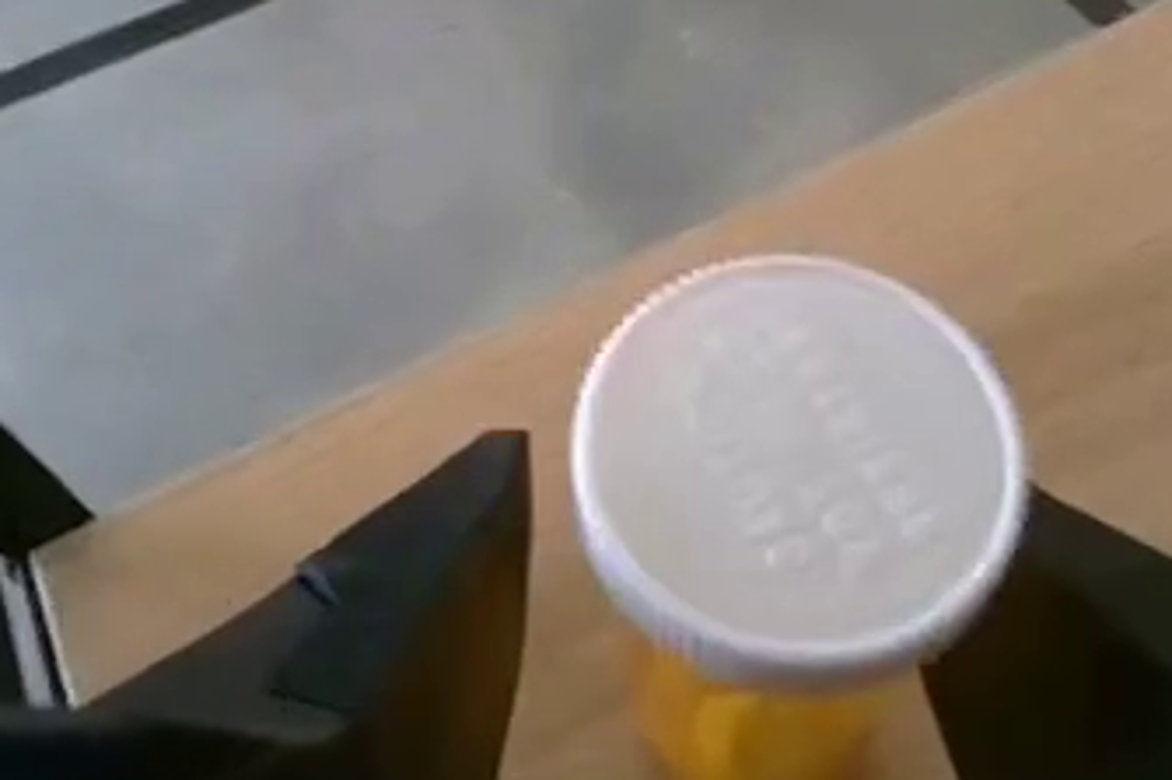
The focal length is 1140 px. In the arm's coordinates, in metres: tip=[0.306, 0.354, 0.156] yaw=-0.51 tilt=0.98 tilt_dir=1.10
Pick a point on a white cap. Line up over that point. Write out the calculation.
White cap: pixel (799, 456)
Going straight down, the gripper lands at: (734, 489)
Gap right in the picture ≈ 0.003 m
Gap up in the picture ≈ -0.016 m, ignoring height (the point only appears above the landing spot because of the viewpoint)
Picture right, in the arm's axes = (cos(yaw), sin(yaw)) = (cos(-0.51), sin(-0.51)) = (0.873, -0.488)
Picture up, in the arm's axes = (-sin(yaw), cos(yaw)) = (0.488, 0.873)
Move = gap right · picture right + gap up · picture up = 0.003 · (0.873, -0.488) + (-0.016) · (0.488, 0.873) = (-0.005, -0.015) m
New position = tip + move = (0.306, 0.354) + (-0.005, -0.015) = (0.301, 0.339) m
Length of the move = √((-0.005)² + (-0.015)²) = 0.016 m
Lined up already (within 0.02 m)? 0.016 < 0.02, so yes
